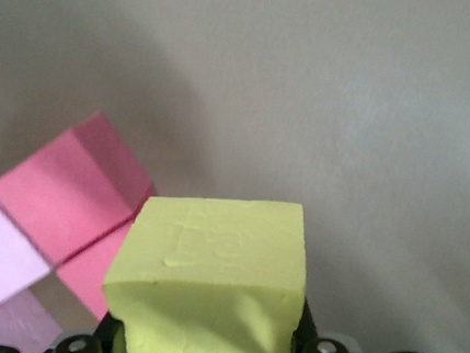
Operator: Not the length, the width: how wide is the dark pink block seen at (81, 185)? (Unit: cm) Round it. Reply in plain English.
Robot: The dark pink block seen at (81, 185) has a width of 8 centimeters.
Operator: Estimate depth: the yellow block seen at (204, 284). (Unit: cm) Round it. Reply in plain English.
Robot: From where the picture was taken, the yellow block seen at (204, 284) is about 12 centimeters away.
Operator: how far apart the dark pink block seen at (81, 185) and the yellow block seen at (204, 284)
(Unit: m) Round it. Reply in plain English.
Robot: The 3D distance between the dark pink block seen at (81, 185) and the yellow block seen at (204, 284) comes to 0.14 meters.
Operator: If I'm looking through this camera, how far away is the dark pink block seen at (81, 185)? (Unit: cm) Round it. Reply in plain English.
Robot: Measured from the camera, the dark pink block seen at (81, 185) is 24 centimeters away.
